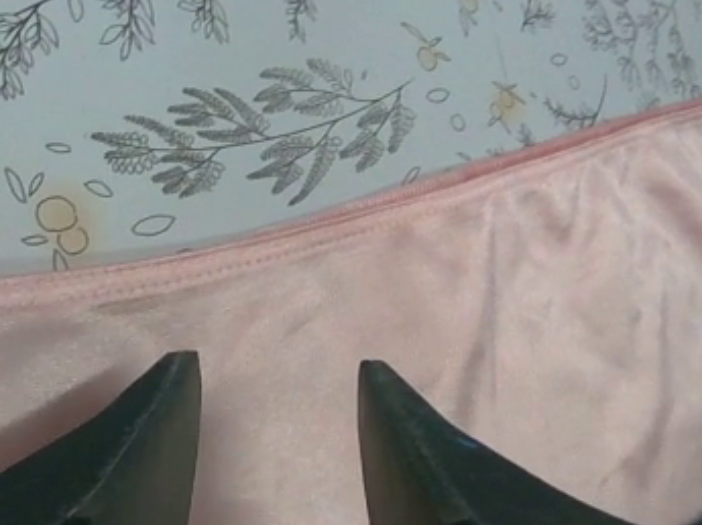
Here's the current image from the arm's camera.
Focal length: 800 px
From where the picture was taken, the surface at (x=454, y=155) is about 260 millimeters away.
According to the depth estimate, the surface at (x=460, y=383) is 236 millimeters from the camera.
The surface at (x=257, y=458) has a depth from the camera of 184 millimeters.
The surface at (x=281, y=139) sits 211 millimeters from the camera.
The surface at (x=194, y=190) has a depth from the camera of 189 millimeters.
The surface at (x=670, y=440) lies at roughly 310 millimeters from the camera.
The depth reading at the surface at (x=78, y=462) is 90 millimeters.
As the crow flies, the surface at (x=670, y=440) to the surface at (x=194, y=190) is 216 millimeters.
